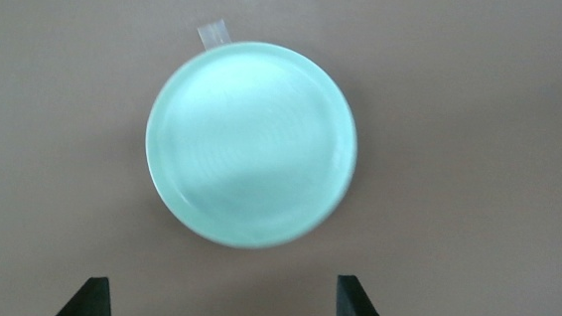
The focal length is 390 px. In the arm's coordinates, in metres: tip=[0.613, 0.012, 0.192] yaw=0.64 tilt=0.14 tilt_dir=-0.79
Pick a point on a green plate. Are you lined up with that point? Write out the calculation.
Green plate: pixel (251, 137)
Spot straight below the gripper: (231, 160)
Error right in the picture ≈ 0.018 m
Error up in the picture ≈ 0.021 m
Picture right, in the arm's axes = (cos(yaw), sin(yaw)) = (cos(0.64), sin(0.64)) = (0.802, 0.597)
Picture up, in the arm's axes = (-sin(yaw), cos(yaw)) = (-0.597, 0.802)
Move = error right × picture right + error up × picture up = 0.018 × (0.802, 0.597) + 0.021 × (-0.597, 0.802) = (0.002, 0.028) m
Goal = tip + move = (0.613, 0.012) + (0.002, 0.028) = (0.615, 0.040) m
Length of the move = √(0.002² + 0.028²) = 0.028 m
Lined up (within 0.02 m)? 0.028 ≥ 0.02, so no
